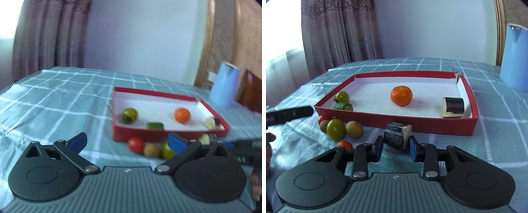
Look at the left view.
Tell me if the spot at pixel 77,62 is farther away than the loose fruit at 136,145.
yes

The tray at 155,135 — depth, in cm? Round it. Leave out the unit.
20

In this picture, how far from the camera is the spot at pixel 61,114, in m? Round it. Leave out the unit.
0.24

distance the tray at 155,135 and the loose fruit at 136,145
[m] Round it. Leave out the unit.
0.04

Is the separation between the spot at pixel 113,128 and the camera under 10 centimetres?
no

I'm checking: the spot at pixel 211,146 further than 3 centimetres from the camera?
yes

